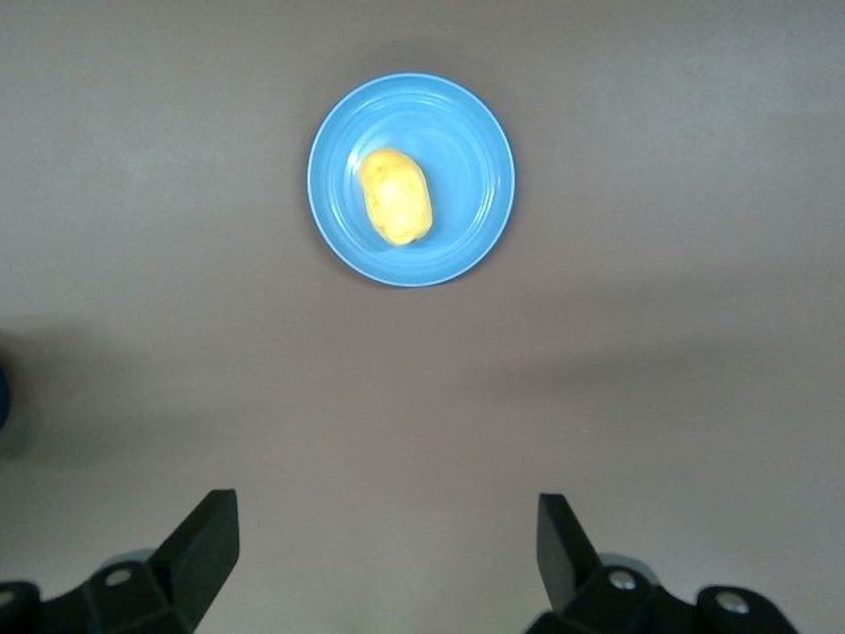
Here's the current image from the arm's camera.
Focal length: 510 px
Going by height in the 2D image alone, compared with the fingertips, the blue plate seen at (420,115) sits higher.
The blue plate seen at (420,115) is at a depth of 493 mm.
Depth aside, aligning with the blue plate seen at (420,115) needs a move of 9 mm right and 217 mm up.
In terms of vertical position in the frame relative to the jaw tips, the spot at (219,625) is further down.
